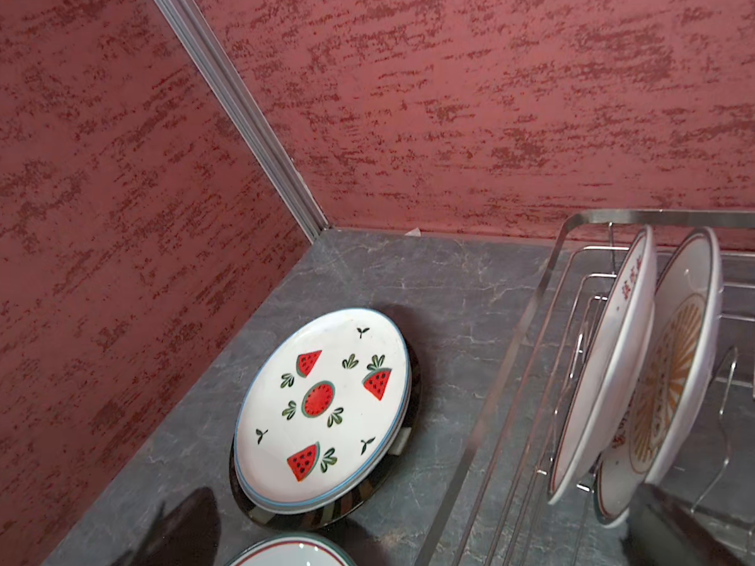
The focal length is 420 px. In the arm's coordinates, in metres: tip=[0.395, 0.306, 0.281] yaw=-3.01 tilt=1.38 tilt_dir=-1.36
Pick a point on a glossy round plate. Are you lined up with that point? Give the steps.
Glossy round plate: at (623, 333)
Where the gripper would land if lowered vertically: below the picture
Error right in the picture ≈ 0.072 m
Error up in the picture ≈ 0.103 m
Picture right, in the arm's axes = (cos(yaw), sin(yaw)) = (cos(-3.01), sin(-3.01)) = (-0.991, -0.131)
Picture up, in the arm's axes = (-sin(yaw), cos(yaw)) = (0.131, -0.991)
Move = error right · picture right + error up · picture up = 0.072 · (-0.991, -0.131) + 0.103 · (0.131, -0.991) = (-0.058, -0.112) m
Goal = tip + move = (0.395, 0.306) + (-0.058, -0.112) = (0.337, 0.194) m
Length of the move = √((-0.058)² + (-0.112)²) = 0.126 m
Lined up (within 0.02 m)? 0.126 ≥ 0.02, so no
